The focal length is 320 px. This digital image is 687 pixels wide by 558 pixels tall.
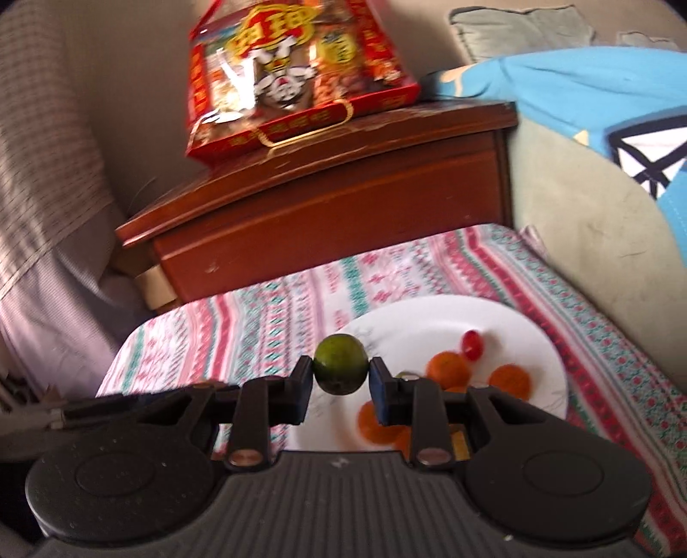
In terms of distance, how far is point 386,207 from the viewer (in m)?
0.348

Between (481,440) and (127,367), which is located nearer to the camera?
(481,440)

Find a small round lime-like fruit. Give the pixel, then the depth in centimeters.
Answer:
(340, 364), 13.5 centimeters

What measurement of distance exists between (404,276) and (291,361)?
0.501ft

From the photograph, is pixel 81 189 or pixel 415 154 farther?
pixel 81 189

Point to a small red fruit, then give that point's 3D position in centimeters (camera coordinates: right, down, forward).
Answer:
(472, 341), at (10.2, 4.1, 22.9)

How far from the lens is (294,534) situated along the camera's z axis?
0.123 ft

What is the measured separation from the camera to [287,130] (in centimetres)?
48.2

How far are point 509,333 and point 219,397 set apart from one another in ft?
0.742

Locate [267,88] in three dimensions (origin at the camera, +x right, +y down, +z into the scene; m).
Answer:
(-0.115, -0.313, 0.421)

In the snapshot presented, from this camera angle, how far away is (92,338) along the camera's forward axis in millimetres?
439

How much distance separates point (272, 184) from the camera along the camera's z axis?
0.308 meters

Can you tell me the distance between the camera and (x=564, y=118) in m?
0.209

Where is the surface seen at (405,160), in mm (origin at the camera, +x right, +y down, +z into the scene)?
(69, -137, 319)

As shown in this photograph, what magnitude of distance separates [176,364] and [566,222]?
0.472m

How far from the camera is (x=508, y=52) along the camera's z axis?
404mm

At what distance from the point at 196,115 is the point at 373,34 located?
32.8 cm

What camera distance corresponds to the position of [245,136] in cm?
47.5

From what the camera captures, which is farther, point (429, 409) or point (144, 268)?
point (144, 268)
